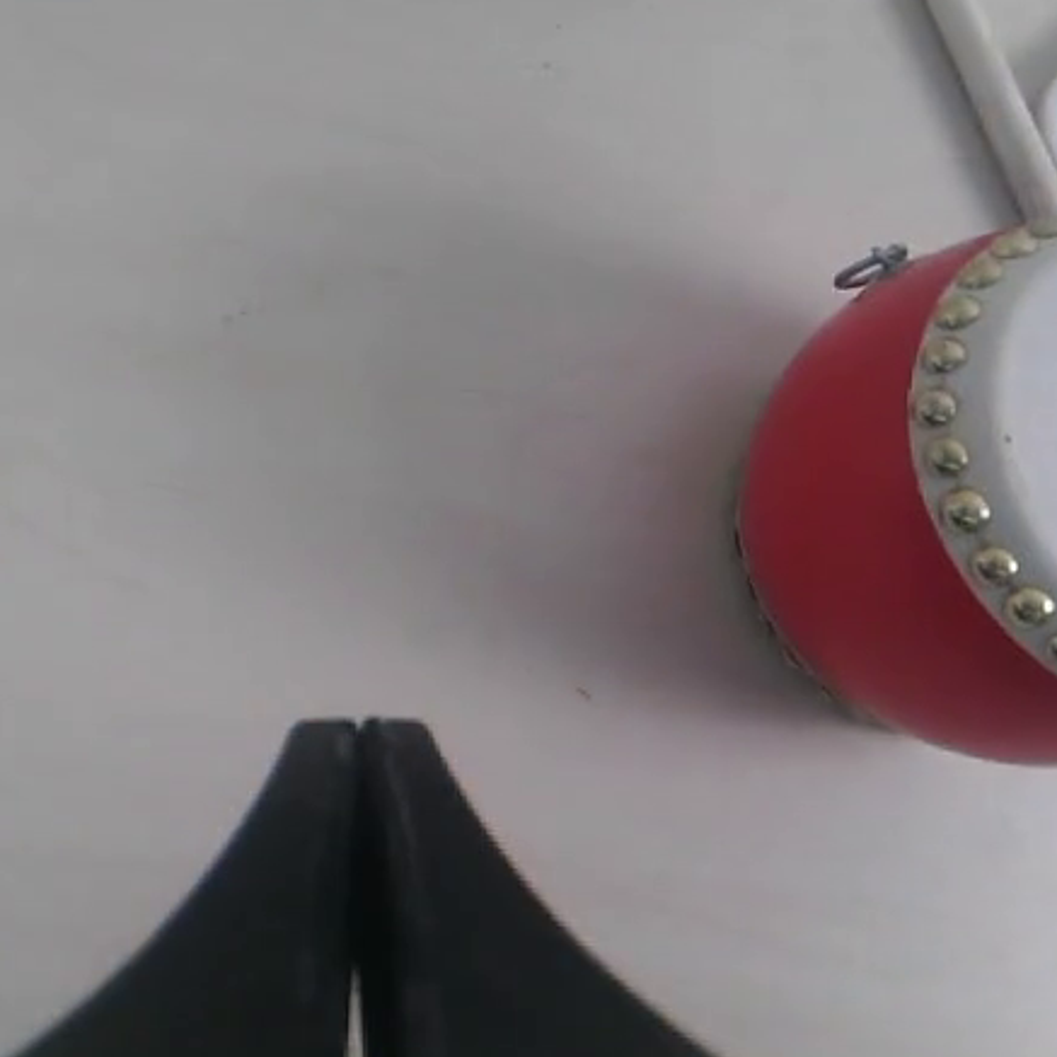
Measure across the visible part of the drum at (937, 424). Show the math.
Physical size ~ 12.5 cm
Endpoints: (937, 252), (937, 743)
Size in pixels = 743 - 252 = 491 px
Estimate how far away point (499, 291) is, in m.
0.372
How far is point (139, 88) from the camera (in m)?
0.368
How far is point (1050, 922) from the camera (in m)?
0.349
